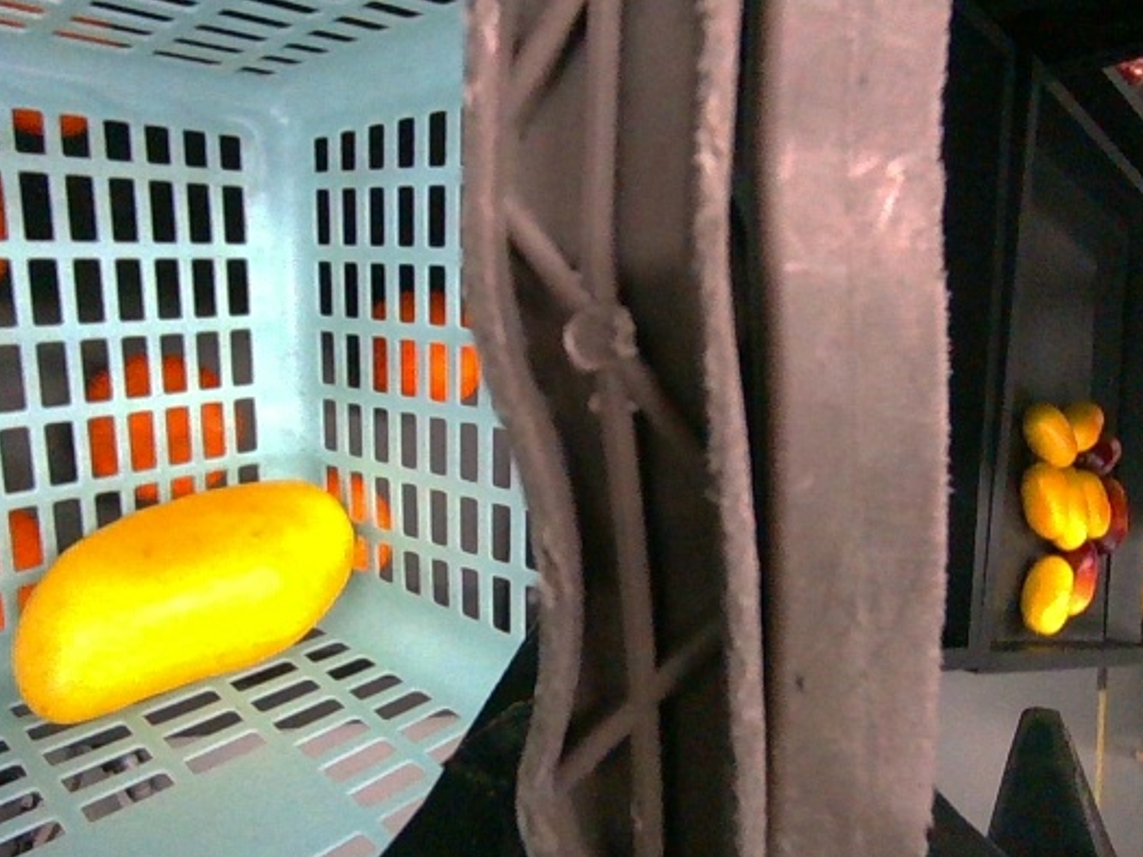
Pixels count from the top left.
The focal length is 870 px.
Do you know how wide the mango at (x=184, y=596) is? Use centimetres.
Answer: around 6.0 centimetres
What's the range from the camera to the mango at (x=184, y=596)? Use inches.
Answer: around 10.9 inches
